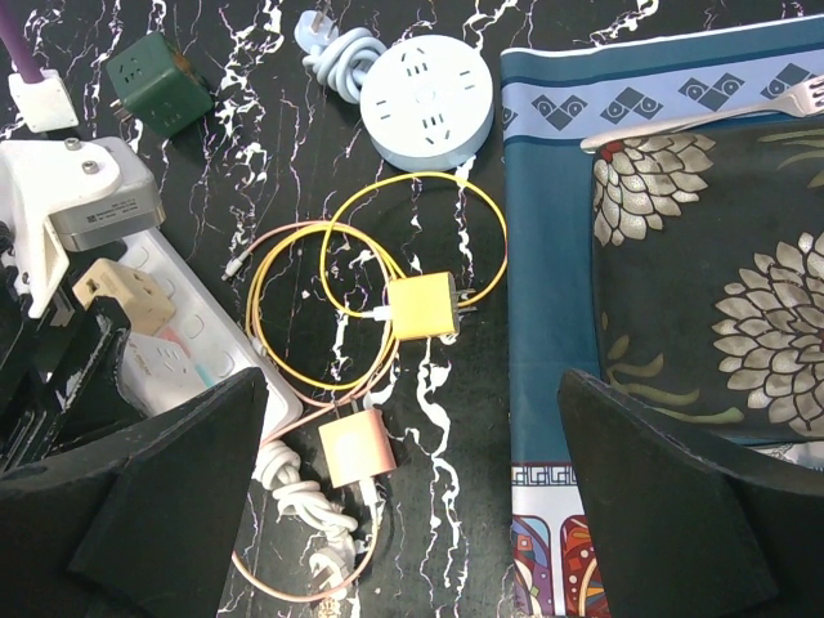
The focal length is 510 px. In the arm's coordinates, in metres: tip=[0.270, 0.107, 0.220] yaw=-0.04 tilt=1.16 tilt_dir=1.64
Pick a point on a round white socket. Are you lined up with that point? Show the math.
Round white socket: at (428, 106)
Spot straight below the gripper: (490, 423)
Gap right in the picture ≈ -0.030 m
Gap up in the picture ≈ 0.228 m
Picture right, in the arm's axes = (cos(yaw), sin(yaw)) = (cos(-0.04), sin(-0.04)) = (0.999, -0.040)
Picture up, in the arm's axes = (-sin(yaw), cos(yaw)) = (0.040, 0.999)
Move = gap right * picture right + gap up * picture up = -0.030 * (0.999, -0.040) + 0.228 * (0.040, 0.999) = (-0.021, 0.229) m
Goal = tip + move = (0.270, 0.107) + (-0.021, 0.229) = (0.249, 0.336) m
Length of the move = sqrt((-0.021)^2 + 0.229^2) = 0.230 m
Lined up (within 0.02 m)? 0.230 >= 0.02, so no
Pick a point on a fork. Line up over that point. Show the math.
Fork: at (802, 102)
Spot straight below the gripper: (490, 423)
Gap right in the picture ≈ 0.221 m
Gap up in the picture ≈ 0.205 m
Picture right, in the arm's axes = (cos(yaw), sin(yaw)) = (cos(-0.04), sin(-0.04)) = (0.999, -0.040)
Picture up, in the arm's axes = (-sin(yaw), cos(yaw)) = (0.040, 0.999)
Move = gap right * picture right + gap up * picture up = 0.221 * (0.999, -0.040) + 0.205 * (0.040, 0.999) = (0.229, 0.196) m
Goal = tip + move = (0.270, 0.107) + (0.229, 0.196) = (0.499, 0.303) m
Length of the move = sqrt(0.229^2 + 0.196^2) = 0.301 m
Lined up before moving (within 0.02 m)? 0.301 >= 0.02, so no
